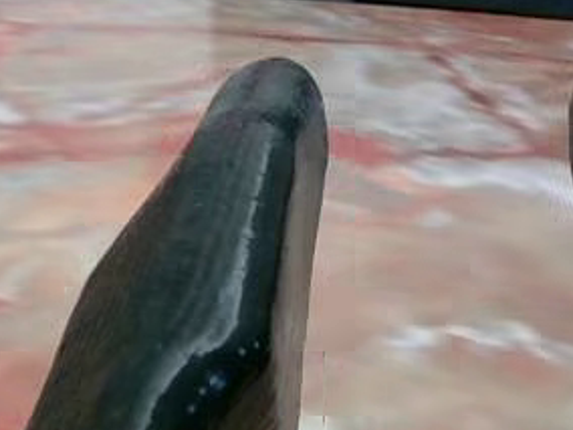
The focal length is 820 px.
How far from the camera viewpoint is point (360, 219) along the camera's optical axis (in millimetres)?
428

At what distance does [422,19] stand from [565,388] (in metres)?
0.561

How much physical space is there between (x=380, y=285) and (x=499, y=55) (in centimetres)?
38.4

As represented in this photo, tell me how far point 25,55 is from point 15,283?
0.347 meters

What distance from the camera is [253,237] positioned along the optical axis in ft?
0.209

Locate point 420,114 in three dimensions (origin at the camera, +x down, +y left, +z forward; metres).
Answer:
(-0.071, -0.092, 0.558)

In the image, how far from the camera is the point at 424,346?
33.6 cm

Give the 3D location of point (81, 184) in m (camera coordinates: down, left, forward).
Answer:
(-0.018, 0.115, 0.462)

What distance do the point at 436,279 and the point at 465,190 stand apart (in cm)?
9.5

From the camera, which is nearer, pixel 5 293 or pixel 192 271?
pixel 192 271

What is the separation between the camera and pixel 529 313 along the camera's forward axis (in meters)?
0.356

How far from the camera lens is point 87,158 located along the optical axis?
19.45 inches

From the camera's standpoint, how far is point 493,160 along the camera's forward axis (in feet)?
1.616

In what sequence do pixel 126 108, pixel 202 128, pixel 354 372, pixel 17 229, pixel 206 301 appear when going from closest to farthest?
pixel 206 301 → pixel 202 128 → pixel 354 372 → pixel 17 229 → pixel 126 108

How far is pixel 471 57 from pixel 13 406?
0.494 m

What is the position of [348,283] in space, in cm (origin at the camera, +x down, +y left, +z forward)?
(3.0, -2.8, 37.6)

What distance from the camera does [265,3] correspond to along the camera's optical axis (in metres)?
0.862

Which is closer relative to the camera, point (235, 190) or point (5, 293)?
point (235, 190)

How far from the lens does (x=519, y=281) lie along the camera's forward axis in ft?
1.240

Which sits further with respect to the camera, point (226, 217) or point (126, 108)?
point (126, 108)

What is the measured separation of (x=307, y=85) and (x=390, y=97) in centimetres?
50.6

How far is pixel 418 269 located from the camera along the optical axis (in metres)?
0.386

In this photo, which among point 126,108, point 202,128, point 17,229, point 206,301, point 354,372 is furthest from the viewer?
point 126,108
